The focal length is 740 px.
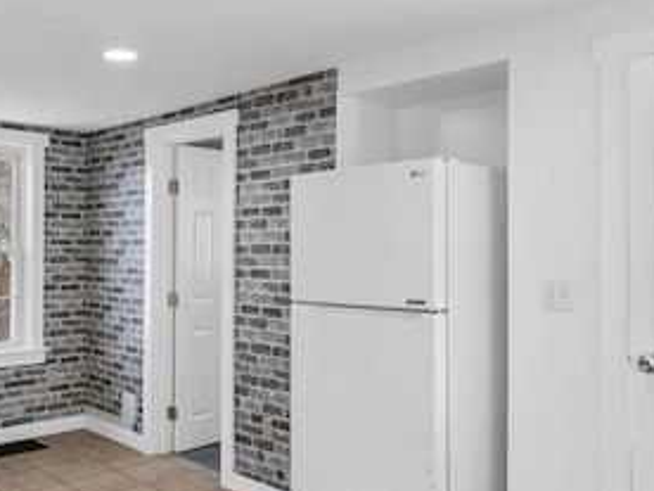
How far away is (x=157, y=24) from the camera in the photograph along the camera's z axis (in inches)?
110

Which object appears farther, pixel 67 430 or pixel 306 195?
pixel 67 430

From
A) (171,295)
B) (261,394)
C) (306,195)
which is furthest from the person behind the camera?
(171,295)

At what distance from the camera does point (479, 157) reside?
3.52 metres

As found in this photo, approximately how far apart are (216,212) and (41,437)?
2010 mm

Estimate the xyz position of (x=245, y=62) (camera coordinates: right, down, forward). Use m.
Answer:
(-0.39, -0.85, 3.42)

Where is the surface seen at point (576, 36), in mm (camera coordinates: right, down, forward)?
(879, -746, 2739)

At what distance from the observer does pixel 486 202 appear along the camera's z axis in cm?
300

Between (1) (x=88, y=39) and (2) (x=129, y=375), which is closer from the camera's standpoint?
(1) (x=88, y=39)

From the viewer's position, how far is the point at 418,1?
264 centimetres

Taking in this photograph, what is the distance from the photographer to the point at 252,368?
398 centimetres

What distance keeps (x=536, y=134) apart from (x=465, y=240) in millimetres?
471

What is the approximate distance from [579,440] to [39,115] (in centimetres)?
365

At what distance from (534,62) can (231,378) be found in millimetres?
2311

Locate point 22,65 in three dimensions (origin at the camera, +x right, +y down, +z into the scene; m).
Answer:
(-1.46, -0.86, 3.38)

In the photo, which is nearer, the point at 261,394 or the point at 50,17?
the point at 50,17

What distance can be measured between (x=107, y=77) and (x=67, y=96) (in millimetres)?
558

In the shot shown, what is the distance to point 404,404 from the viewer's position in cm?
286

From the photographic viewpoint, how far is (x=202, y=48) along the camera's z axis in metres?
3.15

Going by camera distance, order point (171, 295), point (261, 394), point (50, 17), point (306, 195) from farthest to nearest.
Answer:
point (171, 295) > point (261, 394) > point (306, 195) > point (50, 17)

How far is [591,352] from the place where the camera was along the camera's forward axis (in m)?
2.73

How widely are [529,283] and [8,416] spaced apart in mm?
3722

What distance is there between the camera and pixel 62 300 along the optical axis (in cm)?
520
